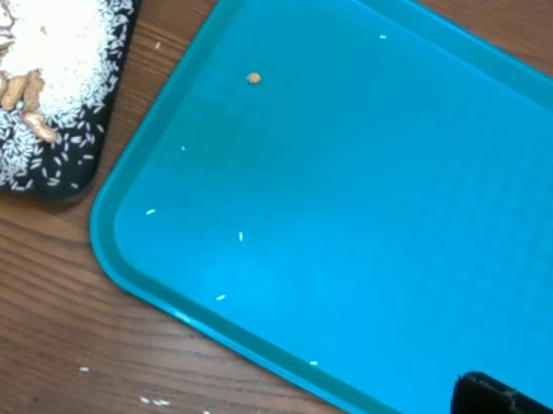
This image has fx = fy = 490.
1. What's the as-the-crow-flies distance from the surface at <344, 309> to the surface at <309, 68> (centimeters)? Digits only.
18.0
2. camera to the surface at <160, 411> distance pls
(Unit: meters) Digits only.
0.293
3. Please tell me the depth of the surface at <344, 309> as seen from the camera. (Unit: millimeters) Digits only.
338
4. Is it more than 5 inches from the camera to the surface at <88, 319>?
Yes
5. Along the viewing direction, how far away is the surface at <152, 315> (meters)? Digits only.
0.306
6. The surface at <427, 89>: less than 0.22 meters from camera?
No
